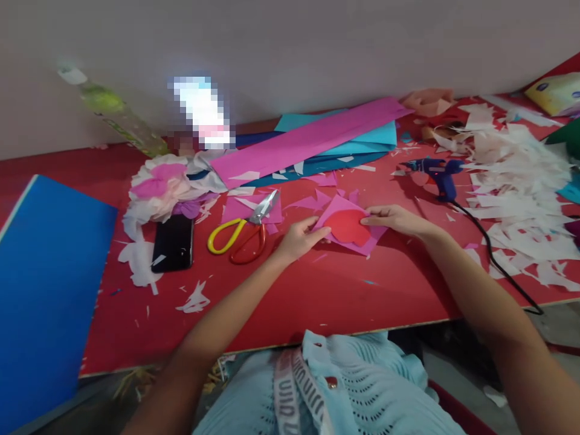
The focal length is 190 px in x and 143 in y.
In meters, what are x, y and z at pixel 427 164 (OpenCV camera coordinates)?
(0.264, -0.134, 0.365)

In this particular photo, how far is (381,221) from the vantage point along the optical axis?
0.32 metres

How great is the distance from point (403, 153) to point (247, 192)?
1.278 feet

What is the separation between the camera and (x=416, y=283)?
1.040 feet

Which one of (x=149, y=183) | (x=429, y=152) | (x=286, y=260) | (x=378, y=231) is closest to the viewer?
(x=286, y=260)

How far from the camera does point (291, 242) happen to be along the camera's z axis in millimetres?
302

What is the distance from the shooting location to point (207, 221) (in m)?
0.40

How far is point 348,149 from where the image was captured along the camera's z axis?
446 mm

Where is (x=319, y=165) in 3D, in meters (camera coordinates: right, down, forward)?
(0.069, -0.159, 0.442)

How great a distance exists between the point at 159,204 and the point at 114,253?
161 millimetres

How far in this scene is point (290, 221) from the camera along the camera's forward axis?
383 mm

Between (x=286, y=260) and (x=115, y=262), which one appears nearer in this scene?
(x=286, y=260)

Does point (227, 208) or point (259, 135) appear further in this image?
point (259, 135)

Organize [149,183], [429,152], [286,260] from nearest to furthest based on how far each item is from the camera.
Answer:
[286,260], [149,183], [429,152]

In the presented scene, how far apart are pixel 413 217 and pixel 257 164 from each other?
345mm

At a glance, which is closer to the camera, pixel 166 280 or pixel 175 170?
pixel 166 280

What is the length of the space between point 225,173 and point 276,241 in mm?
237

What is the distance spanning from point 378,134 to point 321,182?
0.668 ft

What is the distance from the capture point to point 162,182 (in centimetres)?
38.8

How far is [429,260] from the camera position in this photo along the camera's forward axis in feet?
1.09

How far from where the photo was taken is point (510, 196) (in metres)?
0.38

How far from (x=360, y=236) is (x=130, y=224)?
0.44 m

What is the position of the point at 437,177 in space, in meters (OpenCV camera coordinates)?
(0.283, -0.102, 0.364)
